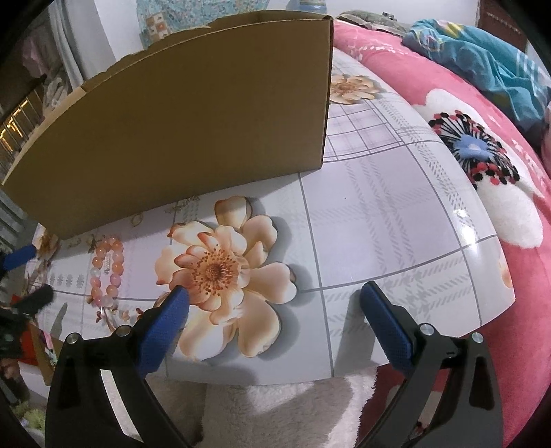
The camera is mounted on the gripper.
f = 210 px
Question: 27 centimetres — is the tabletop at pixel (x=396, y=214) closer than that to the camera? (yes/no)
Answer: yes

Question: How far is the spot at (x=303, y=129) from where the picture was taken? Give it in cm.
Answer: 12.5 centimetres

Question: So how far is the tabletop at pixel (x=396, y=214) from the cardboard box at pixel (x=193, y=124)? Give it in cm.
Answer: 13.9 centimetres

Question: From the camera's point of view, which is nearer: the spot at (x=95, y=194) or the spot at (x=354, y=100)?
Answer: the spot at (x=95, y=194)

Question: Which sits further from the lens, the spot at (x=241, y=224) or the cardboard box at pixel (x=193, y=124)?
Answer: the spot at (x=241, y=224)

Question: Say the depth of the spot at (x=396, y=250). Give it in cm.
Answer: 11.5 centimetres

